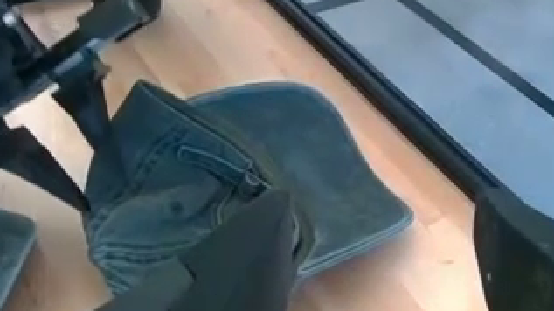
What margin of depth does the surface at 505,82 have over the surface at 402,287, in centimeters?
164.3 centimetres
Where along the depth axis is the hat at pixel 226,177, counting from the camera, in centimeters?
42.6 centimetres
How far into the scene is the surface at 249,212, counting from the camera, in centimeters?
9.8 centimetres
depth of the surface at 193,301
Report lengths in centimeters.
6.9 centimetres
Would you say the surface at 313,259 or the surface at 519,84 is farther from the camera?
The surface at 519,84
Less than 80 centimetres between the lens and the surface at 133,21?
Yes
